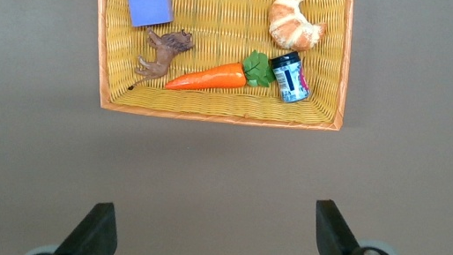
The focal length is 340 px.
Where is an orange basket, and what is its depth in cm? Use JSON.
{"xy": [344, 45], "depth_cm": 53.5}
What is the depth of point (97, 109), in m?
0.61
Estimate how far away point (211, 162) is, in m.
0.61
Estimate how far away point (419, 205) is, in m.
0.61
